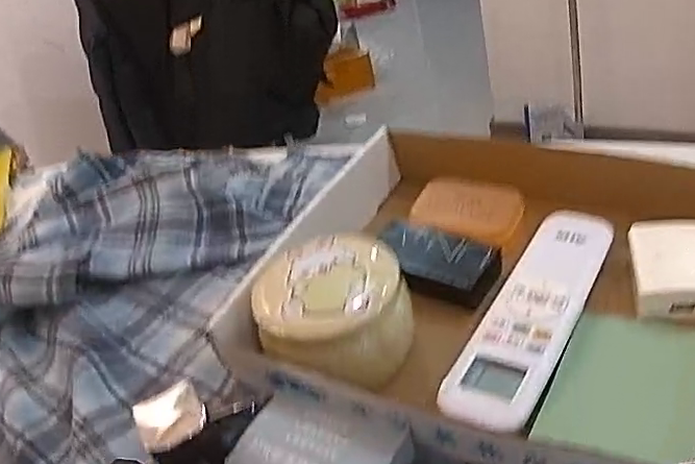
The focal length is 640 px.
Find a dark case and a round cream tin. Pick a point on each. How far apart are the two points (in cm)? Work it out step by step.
Dark case: pixel (443, 261), depth ≈ 32.7 cm
Round cream tin: pixel (330, 289), depth ≈ 27.8 cm
Gap across the image ≈ 5.4 cm
Depth gap = 32.7 - 27.8 = 4.9 cm
Distance = √(gap across the image² + depth gap²) = √(5.4² + 4.9²) = 7.3 cm
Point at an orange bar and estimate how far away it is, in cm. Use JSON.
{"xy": [469, 205], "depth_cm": 35.3}
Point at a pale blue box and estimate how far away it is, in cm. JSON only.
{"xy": [318, 459], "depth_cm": 24.7}
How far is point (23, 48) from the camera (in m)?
1.620
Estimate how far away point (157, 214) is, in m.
0.414
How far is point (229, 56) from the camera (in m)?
1.388
